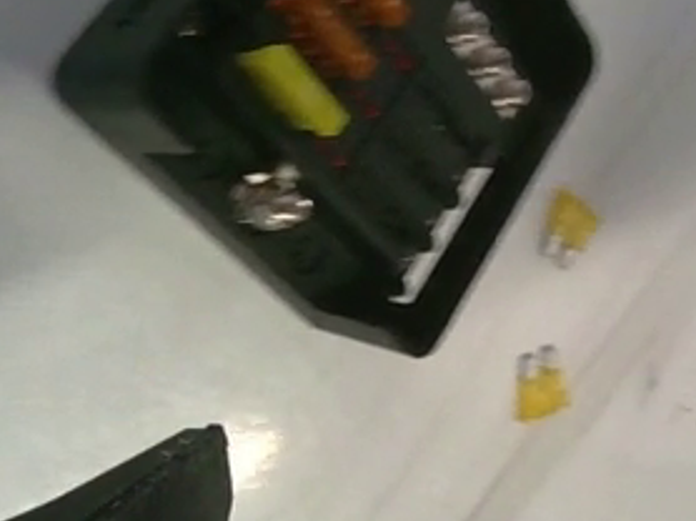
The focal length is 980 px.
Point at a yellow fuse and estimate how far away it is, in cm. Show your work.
Location: (276, 66)
Endpoints: (260, 51), (333, 136)
Apparent span = √((333 - 260)² + (136 - 51)²) = 112 px
Physical span ≈ 2.0 cm
Distance from the camera = focal length · physical span / apparent span = 980 · 2.0 / 112 = 17.5 cm
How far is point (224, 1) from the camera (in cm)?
17.0
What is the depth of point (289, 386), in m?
0.22
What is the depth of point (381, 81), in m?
0.19
